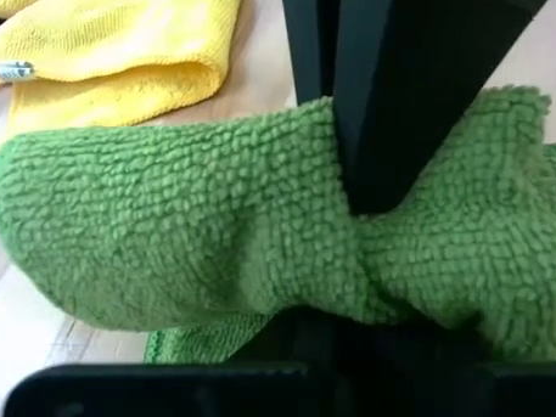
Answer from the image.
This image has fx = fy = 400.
range to the surface at <365, 296> - 63 mm
the surface at <7, 204> camera range - 70 mm
closer to viewer the surface at <438, 327> vs the surface at <32, 127> - The surface at <438, 327>
the surface at <534, 182> distance to camera - 67 mm
the surface at <201, 209> distance from lens - 62 mm
the surface at <466, 17> distance from viewpoint - 49 mm
